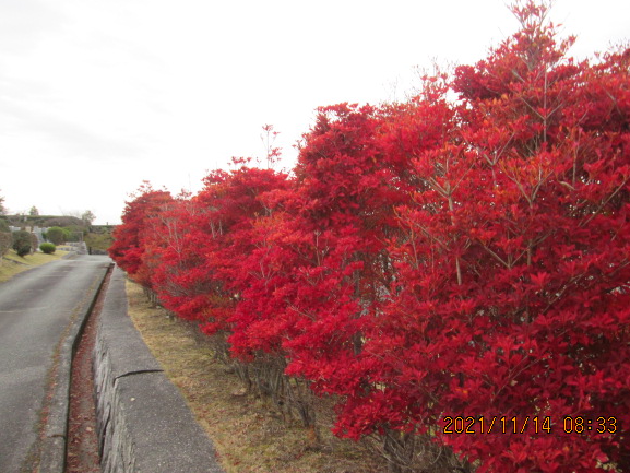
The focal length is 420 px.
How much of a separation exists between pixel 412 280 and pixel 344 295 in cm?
111

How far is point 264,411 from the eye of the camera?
5.50m

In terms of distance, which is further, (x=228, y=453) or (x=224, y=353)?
(x=224, y=353)

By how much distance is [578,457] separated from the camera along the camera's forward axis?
6.31 feet

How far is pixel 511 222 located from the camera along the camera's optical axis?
2305mm

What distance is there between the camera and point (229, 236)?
6.24 metres

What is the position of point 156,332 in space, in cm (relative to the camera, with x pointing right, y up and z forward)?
(-382, -232, 1012)

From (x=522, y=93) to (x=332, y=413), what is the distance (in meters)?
3.88

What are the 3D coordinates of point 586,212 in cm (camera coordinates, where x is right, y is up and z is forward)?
(165, 15, 256)

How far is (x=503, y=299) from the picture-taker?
225 cm

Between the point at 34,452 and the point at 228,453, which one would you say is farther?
the point at 34,452

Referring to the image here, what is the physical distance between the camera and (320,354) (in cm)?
350

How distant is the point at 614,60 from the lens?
362 cm

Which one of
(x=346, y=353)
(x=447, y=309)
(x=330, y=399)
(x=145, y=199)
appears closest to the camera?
(x=447, y=309)

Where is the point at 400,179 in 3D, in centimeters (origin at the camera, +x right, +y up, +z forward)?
(95, 63, 468)

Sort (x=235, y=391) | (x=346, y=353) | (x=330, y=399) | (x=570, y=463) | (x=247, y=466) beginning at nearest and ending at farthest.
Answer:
1. (x=570, y=463)
2. (x=346, y=353)
3. (x=247, y=466)
4. (x=330, y=399)
5. (x=235, y=391)

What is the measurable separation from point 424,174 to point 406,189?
173cm

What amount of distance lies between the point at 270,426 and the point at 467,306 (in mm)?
3627

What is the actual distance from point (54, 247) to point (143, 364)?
3705 centimetres

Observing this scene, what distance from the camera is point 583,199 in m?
2.39

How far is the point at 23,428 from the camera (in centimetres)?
579

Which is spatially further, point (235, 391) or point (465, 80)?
point (235, 391)

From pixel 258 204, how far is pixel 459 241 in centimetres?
419
